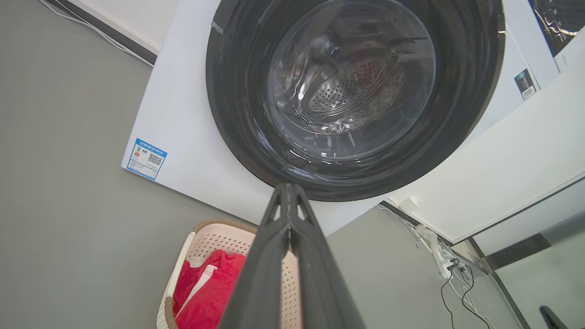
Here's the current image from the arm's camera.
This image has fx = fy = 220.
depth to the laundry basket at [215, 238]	470 mm
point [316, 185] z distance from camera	495 mm
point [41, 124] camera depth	473 mm
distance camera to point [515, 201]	1352 mm
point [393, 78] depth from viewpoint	409 mm
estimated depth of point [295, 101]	444 mm
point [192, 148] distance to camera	480 mm
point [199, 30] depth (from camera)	349 mm
